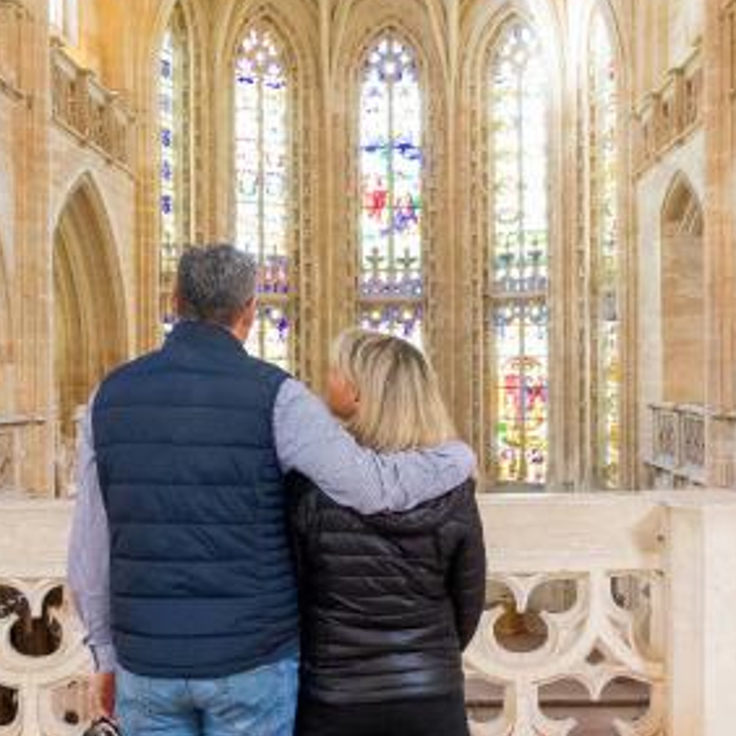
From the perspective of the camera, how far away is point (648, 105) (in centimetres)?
1855

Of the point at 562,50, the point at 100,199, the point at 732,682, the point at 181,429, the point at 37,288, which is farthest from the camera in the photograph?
the point at 562,50

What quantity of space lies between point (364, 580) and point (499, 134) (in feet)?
85.7

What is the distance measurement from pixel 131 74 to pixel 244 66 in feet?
26.1

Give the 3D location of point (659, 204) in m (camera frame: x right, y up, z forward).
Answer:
(4.51, 2.54, 18.22)

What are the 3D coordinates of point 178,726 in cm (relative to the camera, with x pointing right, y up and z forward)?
(-36, -69, 225)

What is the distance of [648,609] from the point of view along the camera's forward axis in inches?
159

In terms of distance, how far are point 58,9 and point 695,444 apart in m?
11.1

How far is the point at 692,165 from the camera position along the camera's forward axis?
15.8 metres

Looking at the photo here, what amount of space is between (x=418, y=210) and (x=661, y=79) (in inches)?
384

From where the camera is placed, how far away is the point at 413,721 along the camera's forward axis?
7.42 feet

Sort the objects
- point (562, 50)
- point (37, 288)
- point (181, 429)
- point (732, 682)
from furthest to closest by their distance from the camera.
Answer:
point (562, 50), point (37, 288), point (732, 682), point (181, 429)

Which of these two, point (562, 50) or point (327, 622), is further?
point (562, 50)

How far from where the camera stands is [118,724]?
91.9 inches

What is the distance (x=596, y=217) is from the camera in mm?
23851

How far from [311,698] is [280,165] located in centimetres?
2580

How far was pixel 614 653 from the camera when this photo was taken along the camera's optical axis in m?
3.81

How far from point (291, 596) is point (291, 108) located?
26199mm

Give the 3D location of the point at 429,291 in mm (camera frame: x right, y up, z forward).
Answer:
(1433, 1825, 27539)

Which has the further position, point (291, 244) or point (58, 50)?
point (291, 244)

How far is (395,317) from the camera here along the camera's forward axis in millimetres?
27925

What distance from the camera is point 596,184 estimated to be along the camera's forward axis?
2383cm
